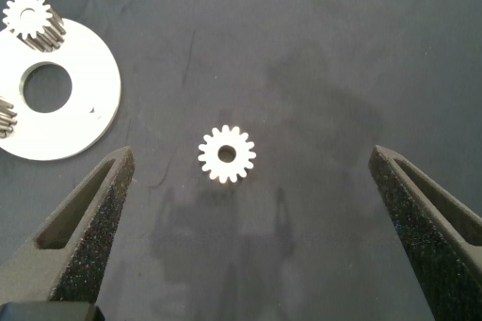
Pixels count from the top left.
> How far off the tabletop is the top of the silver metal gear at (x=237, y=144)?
Roughly 3.1cm
